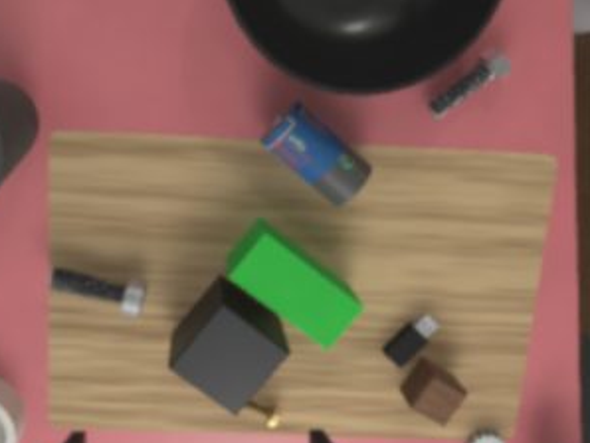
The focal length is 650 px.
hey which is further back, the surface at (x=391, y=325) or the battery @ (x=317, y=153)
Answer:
The surface at (x=391, y=325).
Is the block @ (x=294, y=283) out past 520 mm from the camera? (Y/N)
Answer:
N.
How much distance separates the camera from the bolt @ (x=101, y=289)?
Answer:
About 392 mm.
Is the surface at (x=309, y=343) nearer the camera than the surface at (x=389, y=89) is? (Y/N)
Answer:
N.
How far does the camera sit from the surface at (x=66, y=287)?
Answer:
About 389 mm.
